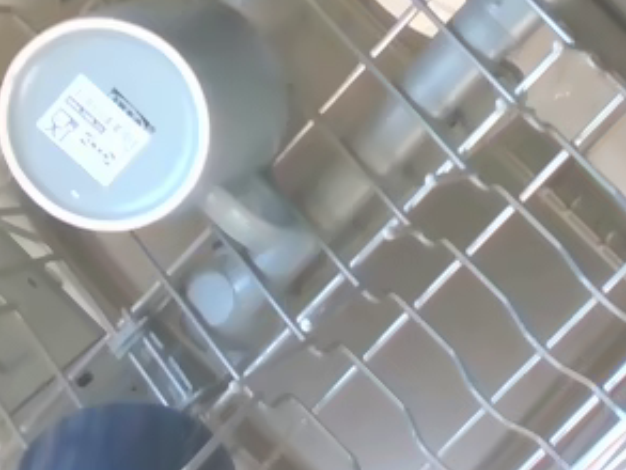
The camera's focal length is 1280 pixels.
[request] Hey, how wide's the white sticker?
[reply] 3.3 centimeters.
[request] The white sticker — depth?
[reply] 45.0 centimeters.
